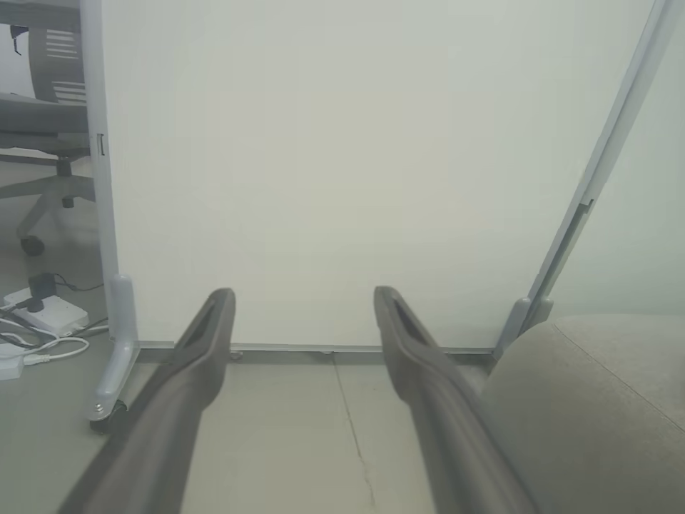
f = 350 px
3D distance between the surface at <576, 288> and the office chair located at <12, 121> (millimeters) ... 1652
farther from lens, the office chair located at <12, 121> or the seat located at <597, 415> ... office chair
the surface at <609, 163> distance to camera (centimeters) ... 79.4
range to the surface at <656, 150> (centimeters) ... 80.1
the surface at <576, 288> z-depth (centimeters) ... 95.2
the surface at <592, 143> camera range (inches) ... 29.9
